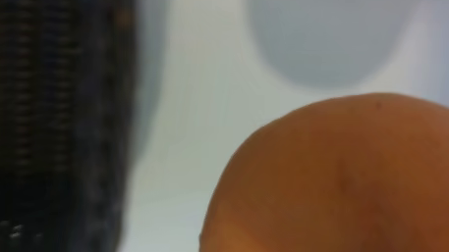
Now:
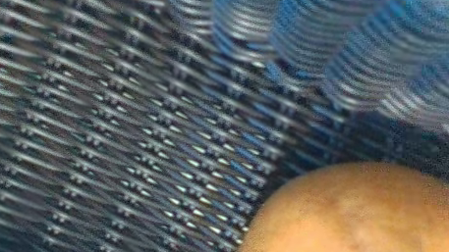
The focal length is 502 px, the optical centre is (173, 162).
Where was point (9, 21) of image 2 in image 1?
out of view
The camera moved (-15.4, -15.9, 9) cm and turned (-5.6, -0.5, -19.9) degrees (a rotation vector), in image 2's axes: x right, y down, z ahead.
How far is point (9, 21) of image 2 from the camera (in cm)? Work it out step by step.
In image 1: out of view, so can't triangulate
Estimated depth ≈ 24.2 cm
